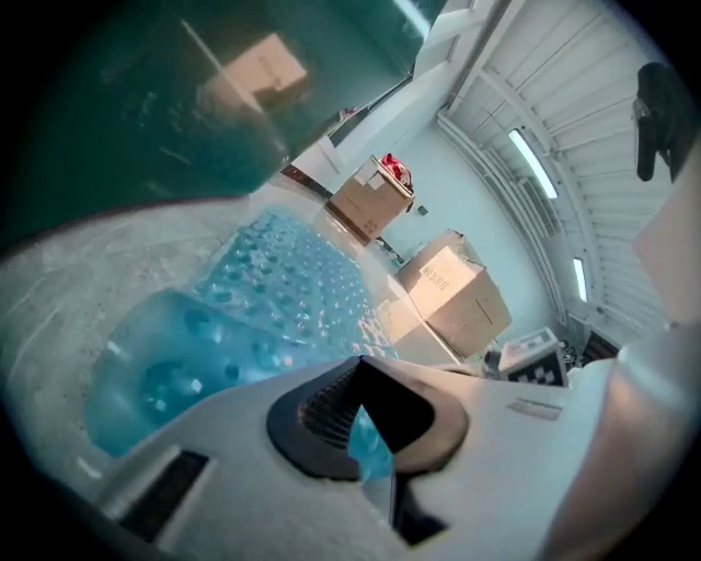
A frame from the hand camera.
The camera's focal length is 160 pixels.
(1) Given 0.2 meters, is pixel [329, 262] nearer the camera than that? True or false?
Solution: False.
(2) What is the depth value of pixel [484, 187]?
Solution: 2.562 meters.
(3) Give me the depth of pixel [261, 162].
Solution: 0.284 meters.
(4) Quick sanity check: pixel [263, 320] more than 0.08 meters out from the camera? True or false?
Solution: True.
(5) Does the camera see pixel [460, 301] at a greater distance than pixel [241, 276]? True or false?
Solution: True.
